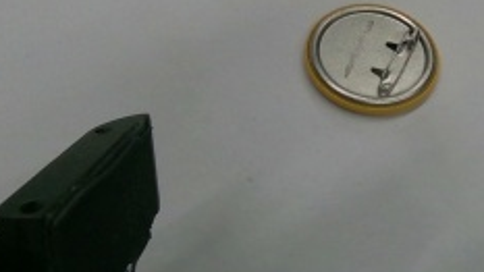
- So how far away from us is the round pin badge in this picture?
- 148 mm
- How wide is the round pin badge, so I know how far to open the claw?
- 43 mm
